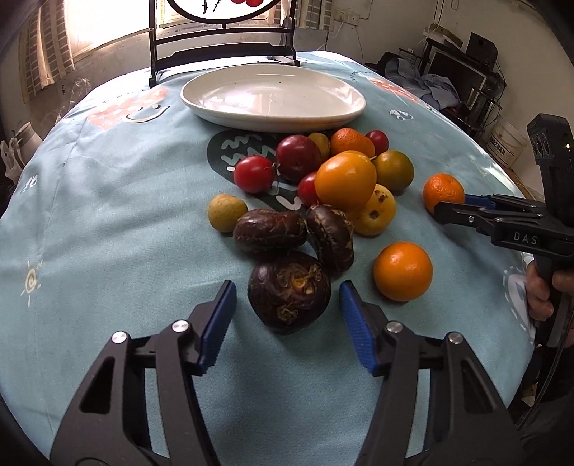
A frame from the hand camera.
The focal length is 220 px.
If you swept your eyes down from the top edge of the picture, which of the green-orange citrus or the dark brown fruit @ (288, 292) would you come to first?
[a] the green-orange citrus
[b] the dark brown fruit

a

Which half of the frame is the better place to drop a tool that must not touch the smooth orange fruit @ (402, 270), right or left?
[a] left
[b] right

a

To bring the green-orange citrus horizontally closer to the dark brown fruit @ (288, 292), is moving it rightward in the image the wrong way?
[a] yes
[b] no

a

Looking from the bottom of the picture upward, is the green-orange citrus seen later than the dark brown fruit @ (288, 292)?
[a] no
[b] yes

b

Which way, right or left, is the wrong direction to pan the camera to centre the green-orange citrus?
[a] right
[b] left

b

Two claims: the smooth orange fruit @ (402, 270) is to the left of the dark brown fruit @ (288, 292), or the smooth orange fruit @ (402, 270) is to the right of the dark brown fruit @ (288, 292), from the camera's view. Which direction appears in the true claim: left or right?
[a] right
[b] left

a

